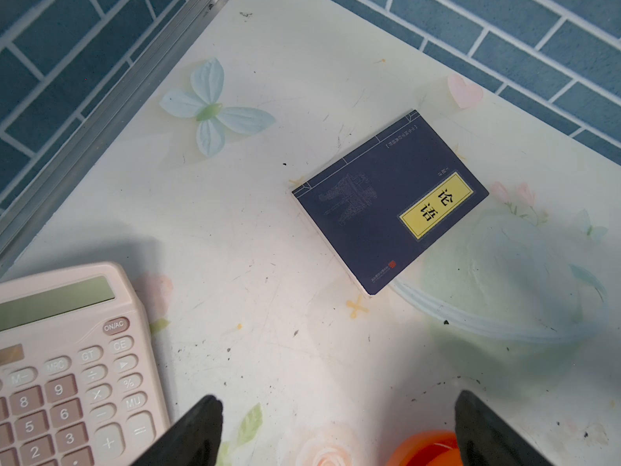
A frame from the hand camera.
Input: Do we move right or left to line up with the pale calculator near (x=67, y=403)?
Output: Left.
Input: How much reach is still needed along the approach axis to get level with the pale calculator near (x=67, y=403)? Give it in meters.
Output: 0.059 meters.
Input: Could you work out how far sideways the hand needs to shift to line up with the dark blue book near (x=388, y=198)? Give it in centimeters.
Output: Right: 5.5 centimeters.
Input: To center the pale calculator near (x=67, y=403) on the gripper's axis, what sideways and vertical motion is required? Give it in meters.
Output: Left: 0.196 meters, then down: 0.093 meters.
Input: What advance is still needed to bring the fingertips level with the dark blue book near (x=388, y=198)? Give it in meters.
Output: 0.212 meters.
